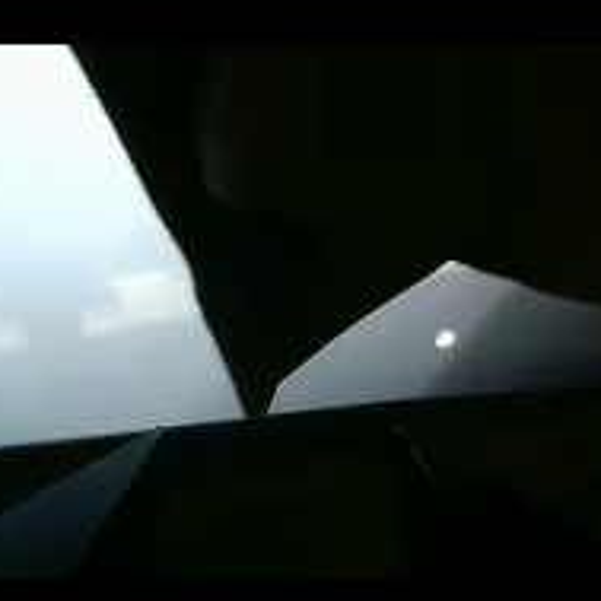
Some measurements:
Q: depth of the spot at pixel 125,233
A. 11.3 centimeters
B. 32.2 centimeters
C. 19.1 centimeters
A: C.
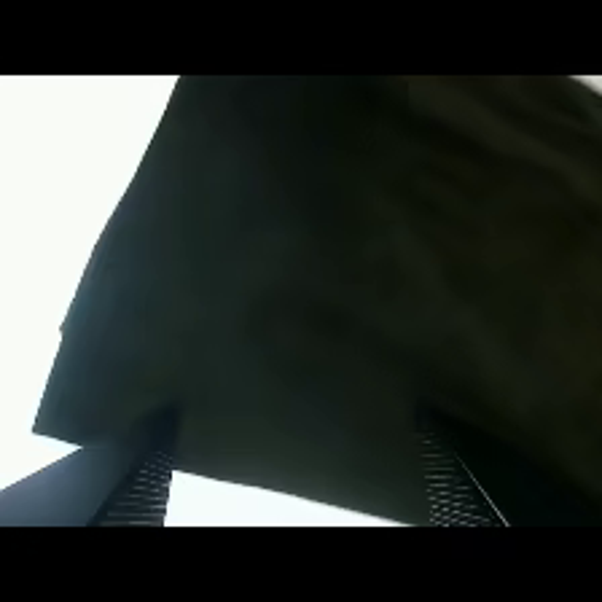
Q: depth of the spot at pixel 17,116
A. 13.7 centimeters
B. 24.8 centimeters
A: B.
